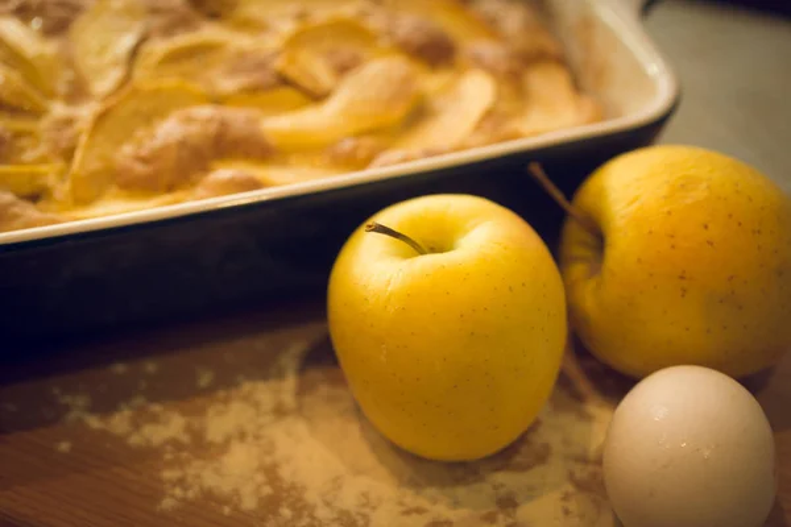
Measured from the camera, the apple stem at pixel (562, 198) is 301 mm away.
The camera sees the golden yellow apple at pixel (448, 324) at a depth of 259 mm.
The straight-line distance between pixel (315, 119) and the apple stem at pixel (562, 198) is 94 mm.
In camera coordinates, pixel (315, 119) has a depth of 343 mm.
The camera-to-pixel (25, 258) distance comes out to 279 mm.
